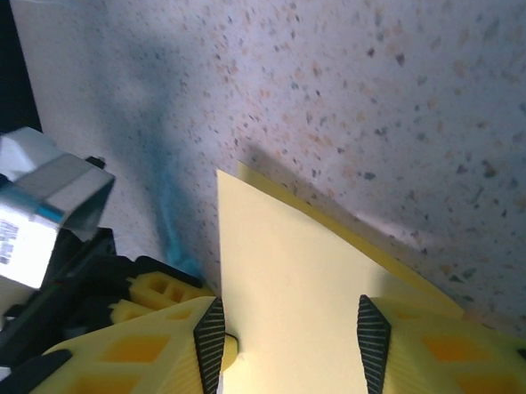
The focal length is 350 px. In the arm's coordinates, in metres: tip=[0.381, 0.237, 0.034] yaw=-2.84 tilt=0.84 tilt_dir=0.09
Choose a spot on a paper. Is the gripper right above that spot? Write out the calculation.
Paper: at (295, 280)
Spot straight below the gripper: (348, 279)
Error right in the image ≈ -0.024 m
Error up in the image ≈ -0.011 m
Image right, in the arm's axes = (cos(yaw), sin(yaw)) = (cos(-2.84), sin(-2.84)) = (-0.955, -0.297)
Image up, in the arm's axes = (-sin(yaw), cos(yaw)) = (0.297, -0.955)
Move = error right × image right + error up × image up = -0.024 × (-0.955, -0.297) + (-0.011) × (0.297, -0.955) = (0.020, 0.018) m
Goal = tip + move = (0.381, 0.237) + (0.020, 0.018) = (0.401, 0.255) m
Length of the move = √(0.020² + 0.018²) = 0.027 m
Lined up (within 0.02 m)? 0.027 ≥ 0.02, so no
